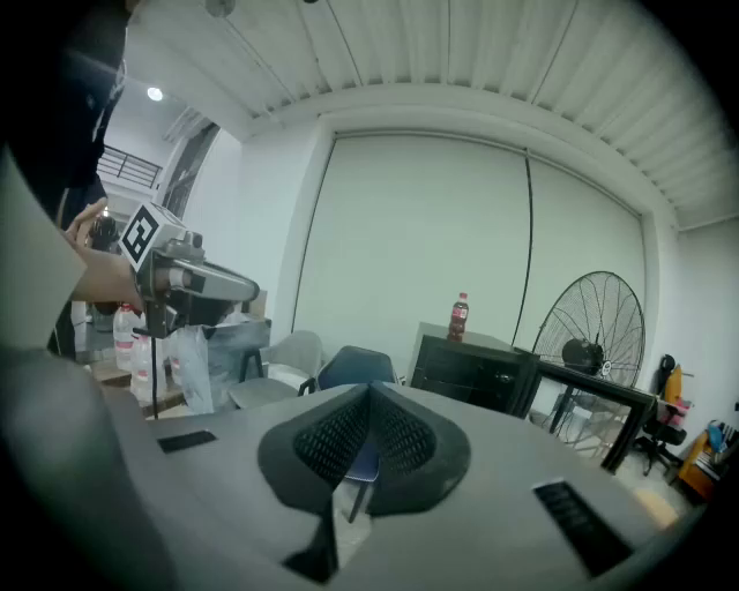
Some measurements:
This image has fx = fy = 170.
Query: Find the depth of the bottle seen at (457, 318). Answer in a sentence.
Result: Along the camera's viewing axis, the bottle seen at (457, 318) is 585 mm out.
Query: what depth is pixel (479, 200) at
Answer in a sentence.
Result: Pixel (479, 200) is at a depth of 1044 mm.
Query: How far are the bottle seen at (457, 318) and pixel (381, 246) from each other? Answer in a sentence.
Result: From the bottle seen at (457, 318) to pixel (381, 246) it is 796 mm.
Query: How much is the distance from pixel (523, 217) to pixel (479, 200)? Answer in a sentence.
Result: Taking depth into account, pixel (523, 217) and pixel (479, 200) are 360 mm apart.
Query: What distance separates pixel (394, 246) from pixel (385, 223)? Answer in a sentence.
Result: As the crow flies, pixel (394, 246) to pixel (385, 223) is 189 mm.
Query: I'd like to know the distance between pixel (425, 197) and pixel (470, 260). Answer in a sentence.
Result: The direct distance between pixel (425, 197) and pixel (470, 260) works out to 549 mm.
